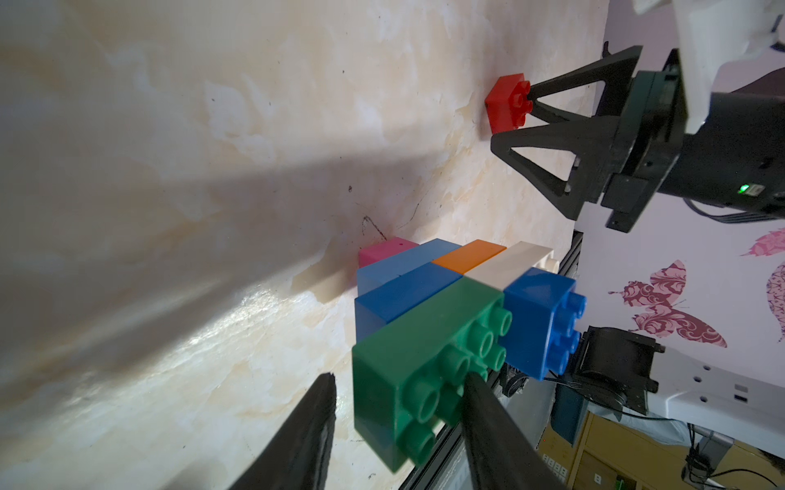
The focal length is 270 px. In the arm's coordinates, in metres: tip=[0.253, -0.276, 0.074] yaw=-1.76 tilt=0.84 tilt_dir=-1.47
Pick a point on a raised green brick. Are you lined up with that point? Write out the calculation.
Raised green brick: pixel (425, 365)
Spot straight below the gripper: (395, 390)
Offset right in the picture: about -0.004 m
Offset up in the picture: about 0.021 m
Picture right, in the arm's axes = (cos(yaw), sin(yaw)) = (cos(-1.76), sin(-1.76)) = (-0.188, -0.982)
Picture up, in the arm's axes = (-sin(yaw), cos(yaw)) = (0.982, -0.188)
Move = offset right * picture right + offset up * picture up = -0.004 * (-0.188, -0.982) + 0.021 * (0.982, -0.188) = (0.021, 0.000) m
New position = tip + move = (0.253, -0.276) + (0.021, 0.000) = (0.274, -0.276) m
Distance to move = sqrt(0.021^2 + 0.000^2) = 0.021 m
Lined up (within 0.02 m)? 0.021 >= 0.02, so no
